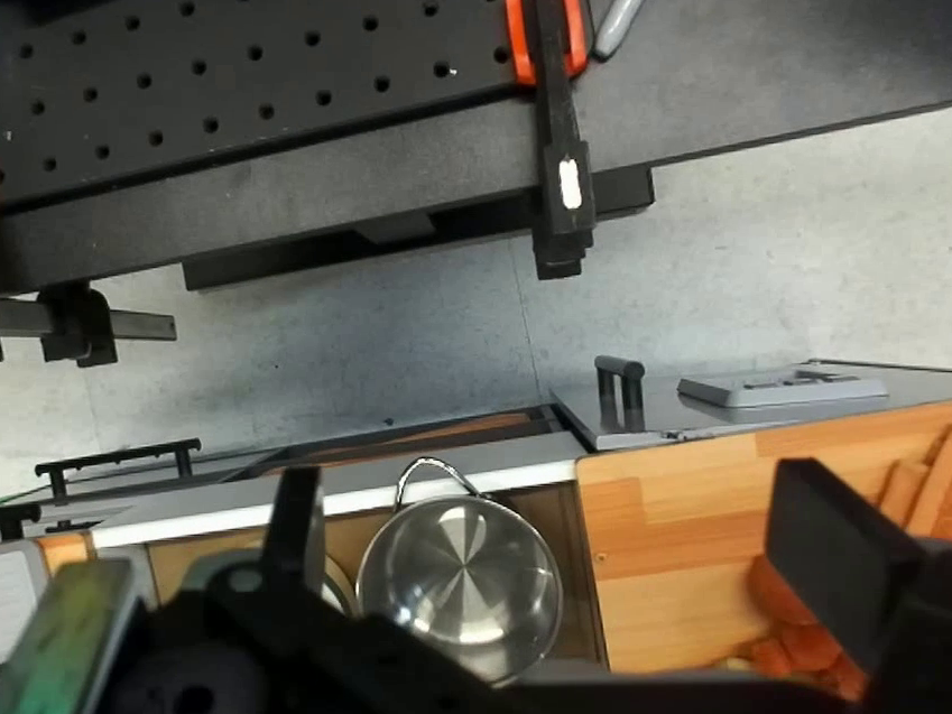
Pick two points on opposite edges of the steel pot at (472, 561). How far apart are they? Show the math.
Actual size ≈ 12.9 cm
Opposite edges: (382, 526), (559, 624)
Apparent size = √((559 - 382)² + (624 - 526)²) = 202 px
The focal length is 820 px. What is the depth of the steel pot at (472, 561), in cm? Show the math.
Distance from the camera = focal length · actual size / apparent size = 820 · 12.9 / 202 = 52.4 cm
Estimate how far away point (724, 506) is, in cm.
49.5
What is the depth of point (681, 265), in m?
1.06
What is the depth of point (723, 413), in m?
0.58
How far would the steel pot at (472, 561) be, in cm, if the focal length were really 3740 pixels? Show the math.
Distance from the camera = focal length · actual size / apparent size = 3740 · 12.9 / 202 = 238.8 cm
